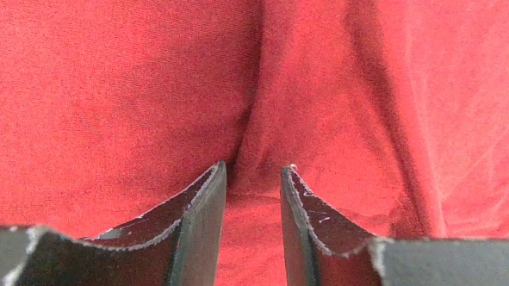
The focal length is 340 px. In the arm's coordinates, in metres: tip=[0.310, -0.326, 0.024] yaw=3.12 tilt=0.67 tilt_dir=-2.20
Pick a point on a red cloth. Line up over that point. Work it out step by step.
Red cloth: at (365, 55)
Going straight down, the gripper lands at: (250, 170)
Error right in the picture ≈ 0.054 m
Error up in the picture ≈ 0.049 m
Picture right, in the arm's axes = (cos(yaw), sin(yaw)) = (cos(3.12), sin(3.12)) = (-1.000, 0.022)
Picture up, in the arm's axes = (-sin(yaw), cos(yaw)) = (-0.022, -1.000)
Move = error right * picture right + error up * picture up = 0.054 * (-1.000, 0.022) + 0.049 * (-0.022, -1.000) = (-0.055, -0.048) m
New position = tip + move = (0.310, -0.326) + (-0.055, -0.048) = (0.255, -0.374) m
Length of the move = sqrt((-0.055)^2 + (-0.048)^2) = 0.073 m
Lined up before the move (within 0.02 m)? 0.073 >= 0.02, so no
